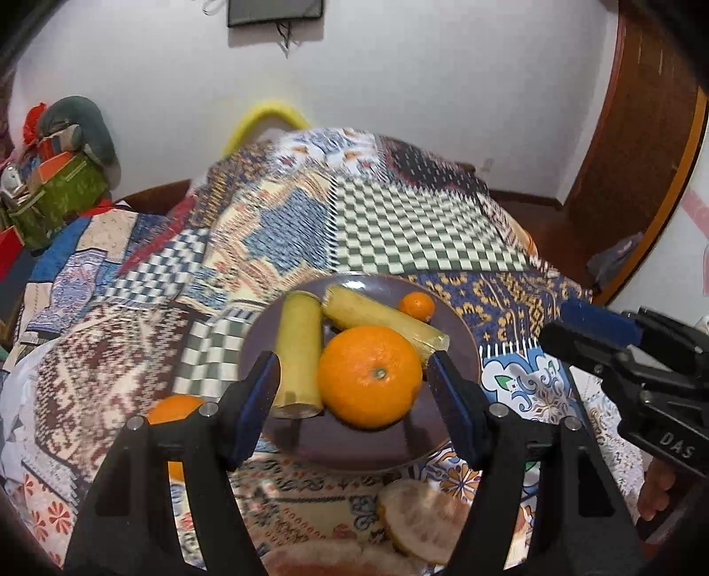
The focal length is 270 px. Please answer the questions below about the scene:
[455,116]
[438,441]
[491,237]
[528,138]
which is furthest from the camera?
[528,138]

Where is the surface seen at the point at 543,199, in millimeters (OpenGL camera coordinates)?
(1488, 683, -1693)

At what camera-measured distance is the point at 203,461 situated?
0.166 feet

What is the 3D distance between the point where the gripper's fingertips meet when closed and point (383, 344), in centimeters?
3.7

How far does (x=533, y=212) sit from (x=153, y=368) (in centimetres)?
215.6

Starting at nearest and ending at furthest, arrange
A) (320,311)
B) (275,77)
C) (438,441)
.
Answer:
(438,441) < (320,311) < (275,77)

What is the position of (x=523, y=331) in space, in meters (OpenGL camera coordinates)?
(0.171, -0.046, -0.236)

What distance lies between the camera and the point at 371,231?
34.6 centimetres

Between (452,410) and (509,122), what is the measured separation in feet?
5.73

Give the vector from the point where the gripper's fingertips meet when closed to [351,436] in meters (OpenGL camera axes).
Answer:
(-0.002, -0.067, -0.034)

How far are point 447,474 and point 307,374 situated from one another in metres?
0.12

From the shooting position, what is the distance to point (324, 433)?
16.5 centimetres

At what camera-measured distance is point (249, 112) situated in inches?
39.13

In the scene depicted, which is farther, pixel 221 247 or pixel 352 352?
pixel 221 247

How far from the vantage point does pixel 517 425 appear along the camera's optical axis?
6.4 centimetres

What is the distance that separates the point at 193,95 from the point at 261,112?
0.35 m

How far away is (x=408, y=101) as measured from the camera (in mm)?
1091

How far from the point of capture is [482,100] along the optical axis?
1.10 m

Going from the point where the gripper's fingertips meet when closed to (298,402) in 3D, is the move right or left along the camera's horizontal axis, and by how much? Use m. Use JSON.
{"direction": "left", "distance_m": 0.035}

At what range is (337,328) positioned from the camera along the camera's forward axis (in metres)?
0.23

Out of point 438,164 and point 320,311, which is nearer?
point 320,311

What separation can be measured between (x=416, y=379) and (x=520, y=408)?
112mm

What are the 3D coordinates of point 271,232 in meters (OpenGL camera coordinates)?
(-0.098, 0.063, -0.306)

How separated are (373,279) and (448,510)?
21.6 centimetres

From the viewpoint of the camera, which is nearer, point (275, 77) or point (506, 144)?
point (275, 77)

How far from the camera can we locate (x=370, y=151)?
1.488ft

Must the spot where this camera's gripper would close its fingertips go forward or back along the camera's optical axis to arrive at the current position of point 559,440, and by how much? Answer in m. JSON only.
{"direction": "back", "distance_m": 0.077}
